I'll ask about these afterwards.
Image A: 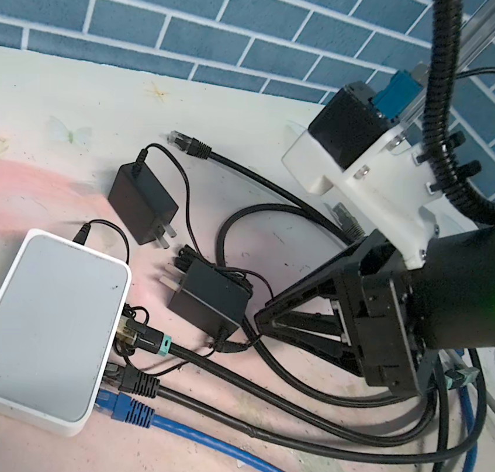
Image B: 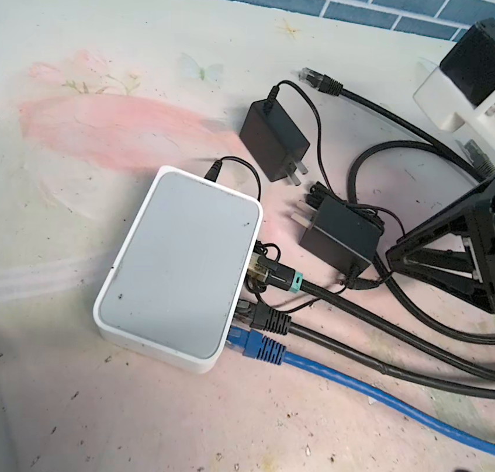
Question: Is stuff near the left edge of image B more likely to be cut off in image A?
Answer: yes

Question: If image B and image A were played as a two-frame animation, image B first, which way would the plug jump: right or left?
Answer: left

